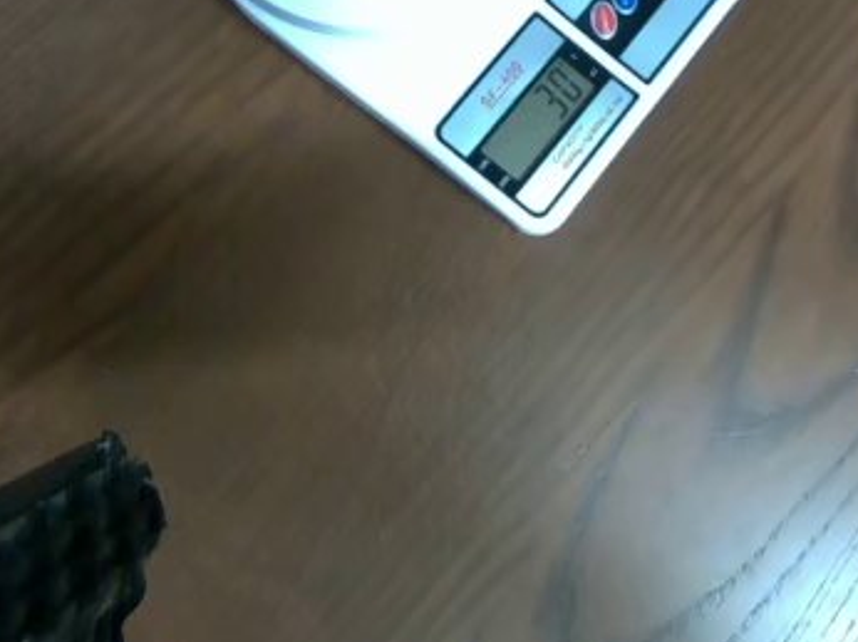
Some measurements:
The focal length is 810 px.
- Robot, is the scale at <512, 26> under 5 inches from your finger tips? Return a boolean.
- false
